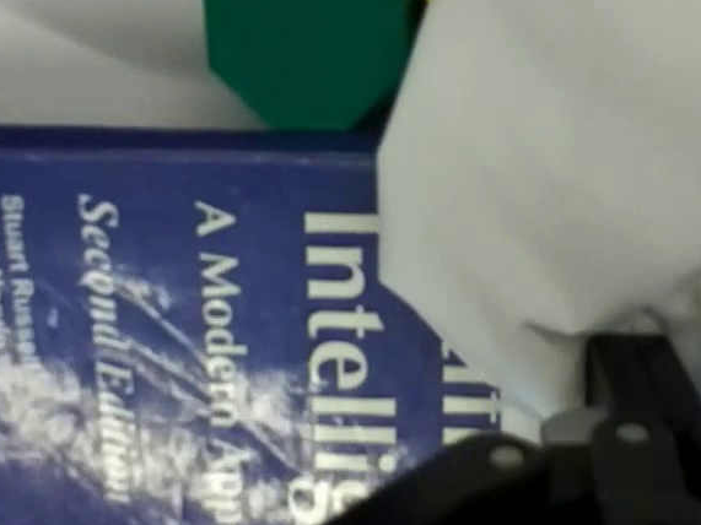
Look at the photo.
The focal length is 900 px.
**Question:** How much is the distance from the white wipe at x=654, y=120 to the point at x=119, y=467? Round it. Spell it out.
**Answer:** Thirteen centimetres.

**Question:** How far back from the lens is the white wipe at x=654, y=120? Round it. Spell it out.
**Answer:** Fourteen centimetres.

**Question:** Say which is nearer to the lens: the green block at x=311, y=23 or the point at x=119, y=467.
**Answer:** The green block at x=311, y=23.

